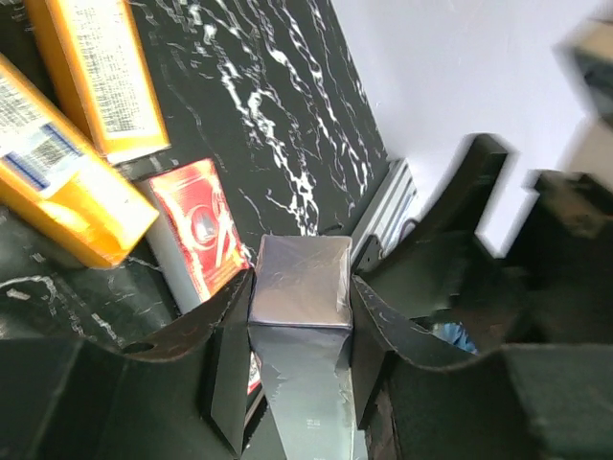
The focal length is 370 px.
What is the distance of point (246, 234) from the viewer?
1.248 feet

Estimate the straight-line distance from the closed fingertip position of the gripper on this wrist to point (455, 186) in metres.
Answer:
0.084

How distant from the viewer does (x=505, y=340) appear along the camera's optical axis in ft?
0.559

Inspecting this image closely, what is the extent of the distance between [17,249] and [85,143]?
0.255 ft

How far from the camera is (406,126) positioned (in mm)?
668

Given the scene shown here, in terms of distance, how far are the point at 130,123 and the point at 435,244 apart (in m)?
0.206

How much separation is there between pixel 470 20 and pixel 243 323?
0.589m

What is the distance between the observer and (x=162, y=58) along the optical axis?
12.40 inches

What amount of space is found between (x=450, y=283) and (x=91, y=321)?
0.777 feet

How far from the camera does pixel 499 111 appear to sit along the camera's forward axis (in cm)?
59.1

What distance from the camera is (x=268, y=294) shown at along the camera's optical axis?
12.6cm

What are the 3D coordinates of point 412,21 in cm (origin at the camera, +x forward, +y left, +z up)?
(55.6, -15.7, 31.9)

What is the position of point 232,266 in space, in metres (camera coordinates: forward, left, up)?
(0.310, 0.063, -0.028)

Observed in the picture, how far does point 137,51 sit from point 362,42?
436mm

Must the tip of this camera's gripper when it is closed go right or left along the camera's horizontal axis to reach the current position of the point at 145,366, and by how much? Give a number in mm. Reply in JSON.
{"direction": "left", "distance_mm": 17}

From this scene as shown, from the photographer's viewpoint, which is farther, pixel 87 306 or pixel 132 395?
pixel 87 306

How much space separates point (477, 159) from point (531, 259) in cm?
4.9

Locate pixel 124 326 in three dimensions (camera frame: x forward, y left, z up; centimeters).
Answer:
(27.6, 13.7, -6.9)

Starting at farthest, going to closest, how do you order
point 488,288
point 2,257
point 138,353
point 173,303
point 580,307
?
point 173,303 > point 2,257 > point 488,288 > point 580,307 > point 138,353

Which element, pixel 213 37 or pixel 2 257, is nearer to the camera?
pixel 2 257

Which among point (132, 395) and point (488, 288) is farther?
point (488, 288)

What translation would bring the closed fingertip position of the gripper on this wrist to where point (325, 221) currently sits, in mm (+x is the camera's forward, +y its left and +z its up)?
(347, -25, 35)

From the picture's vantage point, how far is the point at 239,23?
0.392 metres

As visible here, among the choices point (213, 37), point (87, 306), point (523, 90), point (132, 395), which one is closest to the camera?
point (132, 395)

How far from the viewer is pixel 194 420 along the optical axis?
0.064 metres

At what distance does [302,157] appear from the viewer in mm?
463

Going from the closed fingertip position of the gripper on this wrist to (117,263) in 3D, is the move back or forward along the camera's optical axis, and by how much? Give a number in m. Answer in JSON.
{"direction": "forward", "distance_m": 0.087}
